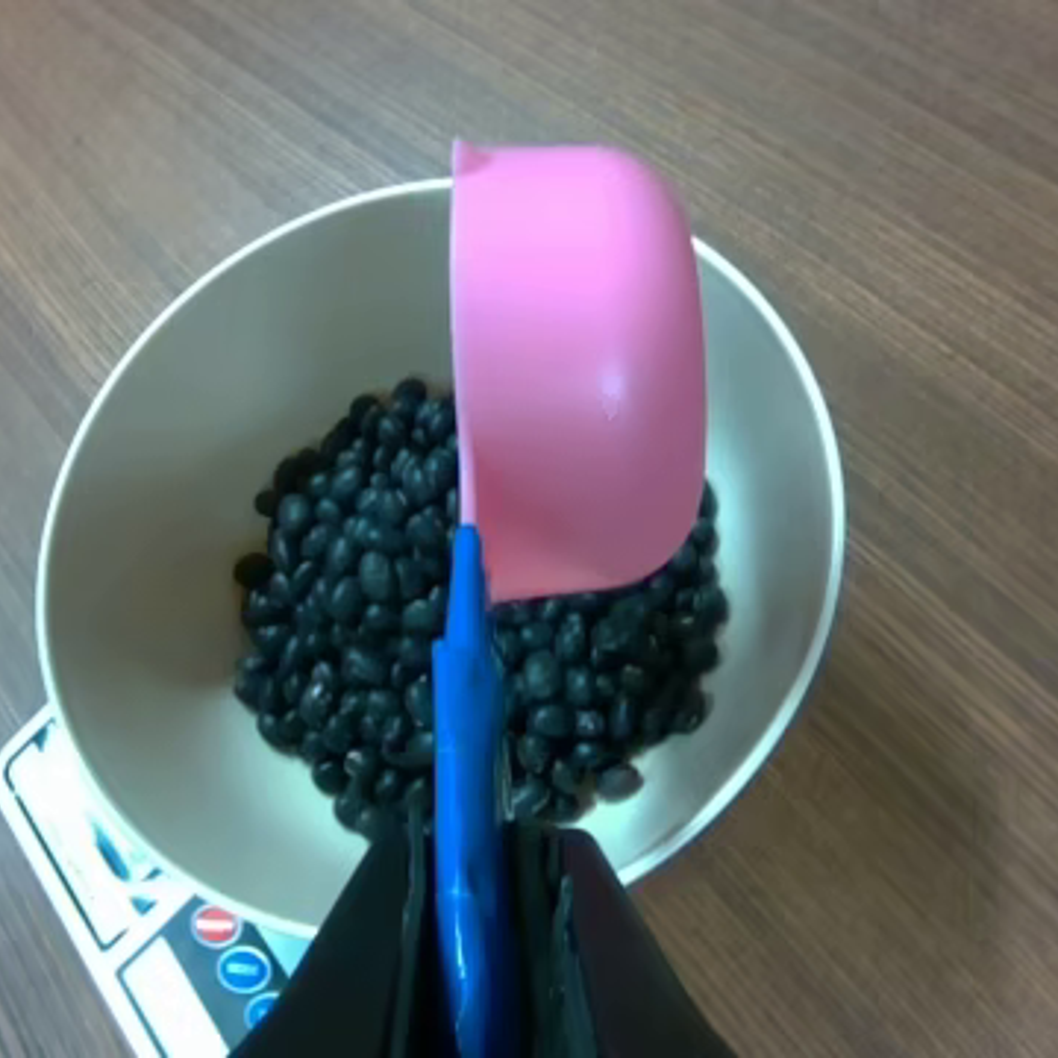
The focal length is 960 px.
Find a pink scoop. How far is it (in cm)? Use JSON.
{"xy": [577, 324], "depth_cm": 12.4}
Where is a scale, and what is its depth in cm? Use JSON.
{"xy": [186, 968], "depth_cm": 25.0}
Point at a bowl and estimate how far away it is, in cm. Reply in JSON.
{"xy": [310, 321], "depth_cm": 24.7}
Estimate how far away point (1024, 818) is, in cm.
23.8
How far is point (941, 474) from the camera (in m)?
0.277
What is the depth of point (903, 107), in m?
0.331
